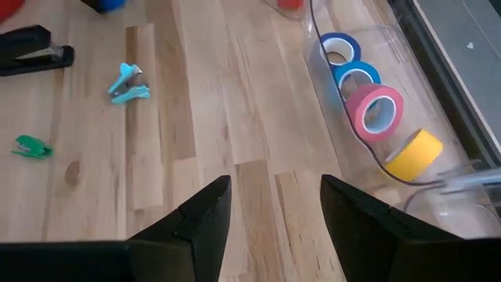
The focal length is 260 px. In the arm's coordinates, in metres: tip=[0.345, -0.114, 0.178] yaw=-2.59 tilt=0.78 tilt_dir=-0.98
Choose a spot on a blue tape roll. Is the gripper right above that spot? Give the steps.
Blue tape roll: pixel (340, 43)
Where the gripper would land: (271, 228)
Offset right in the image ≈ 0.096 m
Offset up in the image ≈ 0.229 m
Image right, in the arm's axes = (cos(yaw), sin(yaw)) = (cos(-2.59), sin(-2.59)) = (-0.852, -0.524)
Image up, in the arm's axes = (-sin(yaw), cos(yaw)) = (0.524, -0.852)
Move = offset right × image right + offset up × image up = 0.096 × (-0.852, -0.524) + 0.229 × (0.524, -0.852) = (0.038, -0.245) m
Target = tip + move = (0.345, -0.114) + (0.038, -0.245) = (0.383, -0.359) m
Length of the move = √(0.038² + (-0.245)²) = 0.248 m
Lined up (within 0.02 m)? 0.248 ≥ 0.02, so no
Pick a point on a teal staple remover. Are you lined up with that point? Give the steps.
Teal staple remover: pixel (129, 88)
Where the gripper would land: (271, 228)
Offset right in the image ≈ -0.183 m
Offset up in the image ≈ 0.172 m
Image right, in the arm's axes = (cos(yaw), sin(yaw)) = (cos(-2.59), sin(-2.59)) = (-0.852, -0.524)
Image up, in the arm's axes = (-sin(yaw), cos(yaw)) = (0.524, -0.852)
Move = offset right × image right + offset up × image up = -0.183 × (-0.852, -0.524) + 0.172 × (0.524, -0.852) = (0.246, -0.051) m
Target = tip + move = (0.345, -0.114) + (0.246, -0.051) = (0.591, -0.165) m
Length of the move = √(0.246² + (-0.051)²) = 0.251 m
Lined up (within 0.02 m)? 0.251 ≥ 0.02, so no
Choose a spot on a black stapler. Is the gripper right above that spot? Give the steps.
Black stapler: pixel (30, 55)
Where the gripper would land: (271, 228)
Offset right in the image ≈ -0.327 m
Offset up in the image ≈ 0.224 m
Image right, in the arm's axes = (cos(yaw), sin(yaw)) = (cos(-2.59), sin(-2.59)) = (-0.852, -0.524)
Image up, in the arm's axes = (-sin(yaw), cos(yaw)) = (0.524, -0.852)
Move = offset right × image right + offset up × image up = -0.327 × (-0.852, -0.524) + 0.224 × (0.524, -0.852) = (0.396, -0.019) m
Target = tip + move = (0.345, -0.114) + (0.396, -0.019) = (0.741, -0.133) m
Length of the move = √(0.396² + (-0.019)²) = 0.396 m
Lined up (within 0.02 m)? 0.396 ≥ 0.02, so no
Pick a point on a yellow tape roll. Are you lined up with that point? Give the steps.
Yellow tape roll: pixel (408, 161)
Where the gripper would land: (271, 228)
Offset right in the image ≈ 0.132 m
Offset up in the image ≈ 0.054 m
Image right, in the arm's axes = (cos(yaw), sin(yaw)) = (cos(-2.59), sin(-2.59)) = (-0.852, -0.524)
Image up, in the arm's axes = (-sin(yaw), cos(yaw)) = (0.524, -0.852)
Move = offset right × image right + offset up × image up = 0.132 × (-0.852, -0.524) + 0.054 × (0.524, -0.852) = (-0.084, -0.115) m
Target = tip + move = (0.345, -0.114) + (-0.084, -0.115) = (0.261, -0.229) m
Length of the move = √((-0.084)² + (-0.115)²) = 0.142 m
Lined up (within 0.02 m)? 0.142 ≥ 0.02, so no
